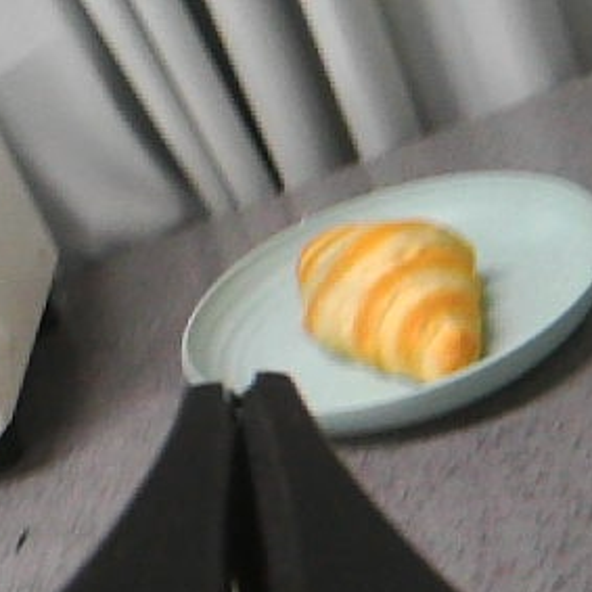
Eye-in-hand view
spatial distance the bread seen at (394, 298) to the pale blue plate seen at (549, 245): 10 cm.
the bread seen at (394, 298)_width: 8 cm.
